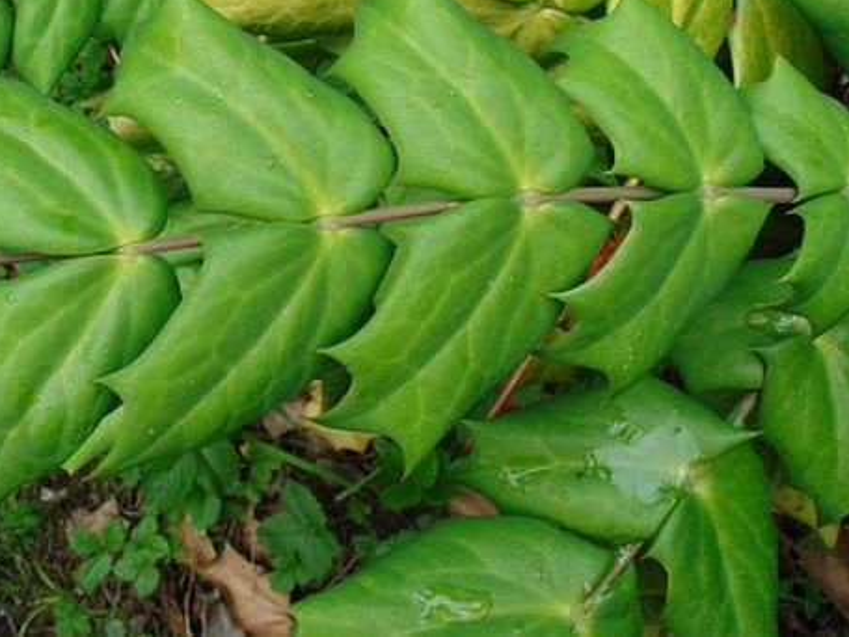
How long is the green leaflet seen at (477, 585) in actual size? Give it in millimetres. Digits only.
95
